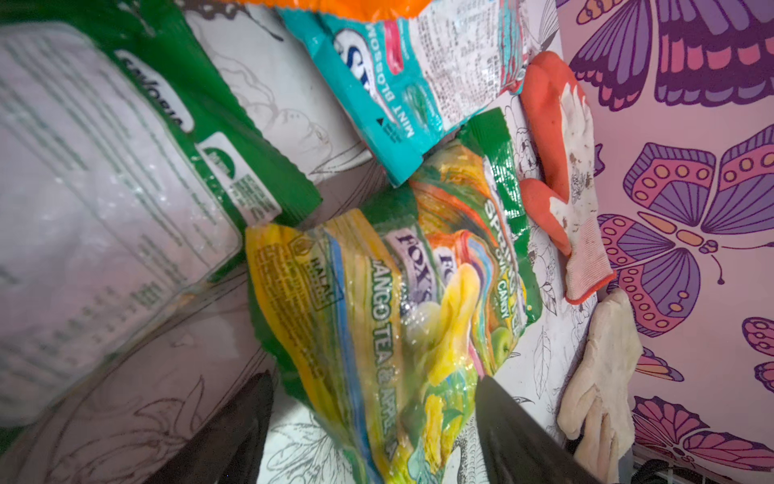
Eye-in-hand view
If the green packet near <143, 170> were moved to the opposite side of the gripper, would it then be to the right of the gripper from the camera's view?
yes
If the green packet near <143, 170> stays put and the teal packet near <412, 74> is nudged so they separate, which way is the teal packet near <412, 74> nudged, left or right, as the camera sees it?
right
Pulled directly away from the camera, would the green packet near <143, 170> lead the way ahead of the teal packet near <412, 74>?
no
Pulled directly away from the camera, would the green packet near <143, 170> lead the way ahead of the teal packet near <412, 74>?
no
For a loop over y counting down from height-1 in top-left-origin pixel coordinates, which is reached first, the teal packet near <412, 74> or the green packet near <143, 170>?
the green packet
